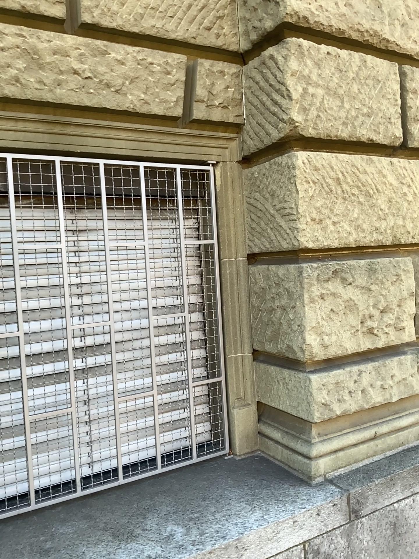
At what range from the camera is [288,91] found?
2051 mm

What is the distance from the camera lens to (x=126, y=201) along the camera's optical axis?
7.53 feet

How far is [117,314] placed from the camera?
229 cm

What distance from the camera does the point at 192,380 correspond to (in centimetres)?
245

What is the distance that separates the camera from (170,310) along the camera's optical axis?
95.0 inches

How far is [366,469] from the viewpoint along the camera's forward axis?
216 centimetres

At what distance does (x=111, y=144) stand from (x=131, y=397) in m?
1.23

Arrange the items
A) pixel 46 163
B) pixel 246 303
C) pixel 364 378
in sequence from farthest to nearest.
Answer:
pixel 246 303 → pixel 364 378 → pixel 46 163

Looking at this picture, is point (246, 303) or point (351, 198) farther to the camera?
point (246, 303)

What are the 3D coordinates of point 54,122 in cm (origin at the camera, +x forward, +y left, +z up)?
(196, 65, 64)

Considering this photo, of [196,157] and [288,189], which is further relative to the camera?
[196,157]

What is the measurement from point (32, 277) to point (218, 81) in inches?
50.9

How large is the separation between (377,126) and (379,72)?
287mm

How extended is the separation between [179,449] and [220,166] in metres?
1.47

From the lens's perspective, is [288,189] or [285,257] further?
[285,257]

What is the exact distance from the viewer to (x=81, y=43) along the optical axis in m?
1.96

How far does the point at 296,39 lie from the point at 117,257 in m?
1.34

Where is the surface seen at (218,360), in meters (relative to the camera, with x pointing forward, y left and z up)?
(2.51, -0.05, -0.47)

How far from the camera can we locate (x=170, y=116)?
7.22ft

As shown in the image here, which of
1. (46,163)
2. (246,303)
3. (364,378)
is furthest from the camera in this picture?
(246,303)

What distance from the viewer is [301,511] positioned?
1873 mm

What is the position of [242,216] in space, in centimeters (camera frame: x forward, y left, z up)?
(240, -17, 30)

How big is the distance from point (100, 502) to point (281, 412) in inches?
37.0
